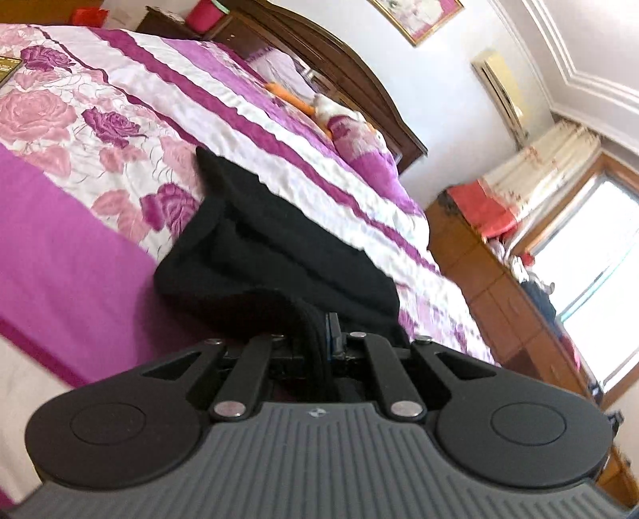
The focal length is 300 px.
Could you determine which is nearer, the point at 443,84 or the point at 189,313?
the point at 189,313

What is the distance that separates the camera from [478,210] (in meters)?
2.387

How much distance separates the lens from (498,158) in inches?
100.25

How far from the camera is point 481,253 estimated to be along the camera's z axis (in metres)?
2.057

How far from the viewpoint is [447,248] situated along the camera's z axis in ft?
7.680

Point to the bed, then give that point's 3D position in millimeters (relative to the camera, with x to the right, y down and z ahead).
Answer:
[119,132], at (-252, -150, 294)

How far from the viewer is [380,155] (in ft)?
4.431

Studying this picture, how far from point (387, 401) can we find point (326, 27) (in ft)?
8.001

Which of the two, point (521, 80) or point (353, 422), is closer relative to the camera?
point (353, 422)

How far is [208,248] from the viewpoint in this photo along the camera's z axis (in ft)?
0.899

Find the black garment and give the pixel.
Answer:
(279, 248)

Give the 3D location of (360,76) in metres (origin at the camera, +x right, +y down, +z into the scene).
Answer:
(0.319, -1.352, 2.025)

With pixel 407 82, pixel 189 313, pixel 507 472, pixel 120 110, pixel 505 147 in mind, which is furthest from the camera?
pixel 505 147

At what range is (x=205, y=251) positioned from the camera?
10.63 inches

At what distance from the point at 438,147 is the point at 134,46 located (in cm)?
251.3

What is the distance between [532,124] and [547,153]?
1.413ft

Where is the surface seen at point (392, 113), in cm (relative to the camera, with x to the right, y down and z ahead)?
(60.1, -112.6, 221.6)

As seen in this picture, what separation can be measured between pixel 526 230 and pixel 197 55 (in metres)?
2.665

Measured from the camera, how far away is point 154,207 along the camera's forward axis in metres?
0.265
